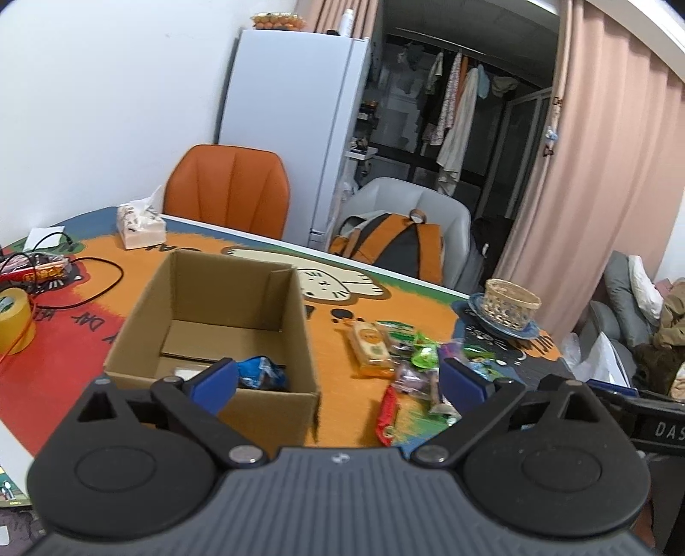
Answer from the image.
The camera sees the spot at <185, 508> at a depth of 0.04m.
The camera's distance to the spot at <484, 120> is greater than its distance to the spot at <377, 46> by 0.70m.
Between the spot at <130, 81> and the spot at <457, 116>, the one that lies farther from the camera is the spot at <457, 116>.
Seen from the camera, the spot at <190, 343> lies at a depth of 0.35m.
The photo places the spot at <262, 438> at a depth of 0.21m.
